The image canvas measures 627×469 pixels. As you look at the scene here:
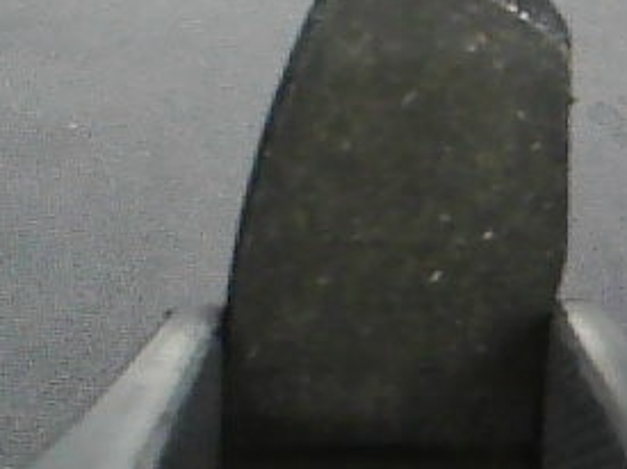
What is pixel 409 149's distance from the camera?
0.123m

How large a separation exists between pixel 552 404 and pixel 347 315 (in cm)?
2.4

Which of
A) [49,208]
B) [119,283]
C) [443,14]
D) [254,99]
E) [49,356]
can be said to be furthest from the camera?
[254,99]

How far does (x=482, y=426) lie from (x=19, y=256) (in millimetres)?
381

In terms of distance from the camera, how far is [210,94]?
1.903 feet

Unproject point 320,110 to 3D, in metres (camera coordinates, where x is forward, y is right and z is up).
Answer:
(0.122, 0.001, 0.014)

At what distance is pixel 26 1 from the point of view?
64.9 cm

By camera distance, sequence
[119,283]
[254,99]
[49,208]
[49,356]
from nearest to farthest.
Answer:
[49,356] → [119,283] → [49,208] → [254,99]

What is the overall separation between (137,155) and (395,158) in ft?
1.395

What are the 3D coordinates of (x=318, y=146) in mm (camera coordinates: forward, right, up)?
(124, 0, 10)

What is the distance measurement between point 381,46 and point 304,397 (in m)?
0.040

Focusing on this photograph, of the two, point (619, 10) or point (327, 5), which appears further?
point (619, 10)

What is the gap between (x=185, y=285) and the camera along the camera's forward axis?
470 mm

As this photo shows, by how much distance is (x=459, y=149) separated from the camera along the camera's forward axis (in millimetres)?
122

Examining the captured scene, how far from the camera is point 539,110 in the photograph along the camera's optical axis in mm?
121

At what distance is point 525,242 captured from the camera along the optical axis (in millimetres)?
125

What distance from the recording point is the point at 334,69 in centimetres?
12.1

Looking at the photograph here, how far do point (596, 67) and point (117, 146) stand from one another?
0.266m

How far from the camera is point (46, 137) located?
0.546m

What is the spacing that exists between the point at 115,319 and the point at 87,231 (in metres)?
0.056

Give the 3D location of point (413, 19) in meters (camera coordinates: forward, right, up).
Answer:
(0.118, 0.011, 0.023)

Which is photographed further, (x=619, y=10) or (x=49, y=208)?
(x=619, y=10)
